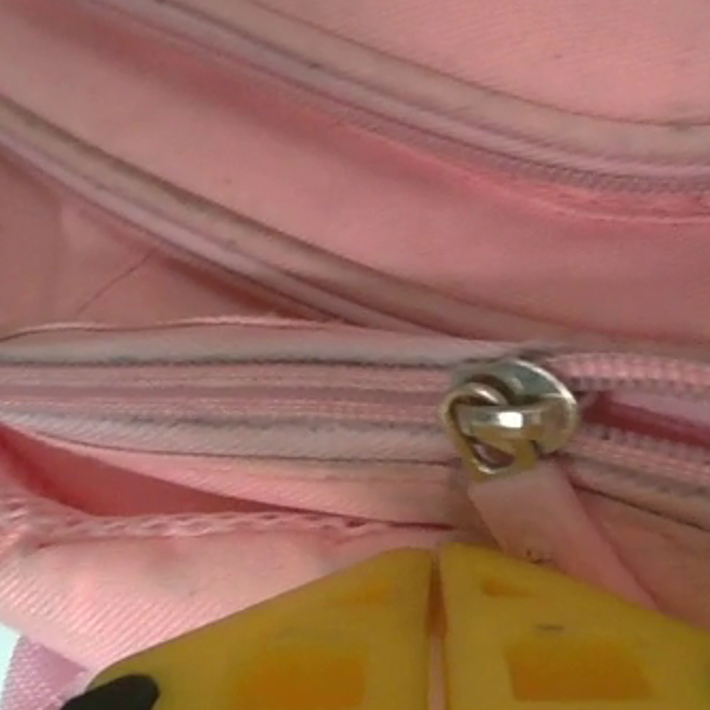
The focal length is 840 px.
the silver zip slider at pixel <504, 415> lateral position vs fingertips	Right 0.7 centimeters
